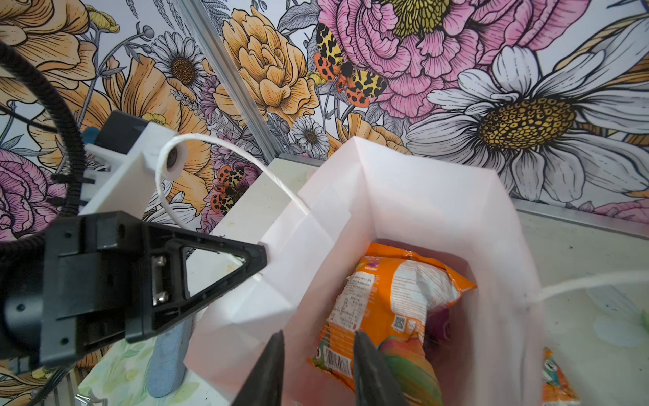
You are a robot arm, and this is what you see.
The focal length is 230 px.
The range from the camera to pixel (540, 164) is 0.35 m.
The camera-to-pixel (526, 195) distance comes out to 0.40 m.
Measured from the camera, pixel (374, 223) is 0.27 m away.
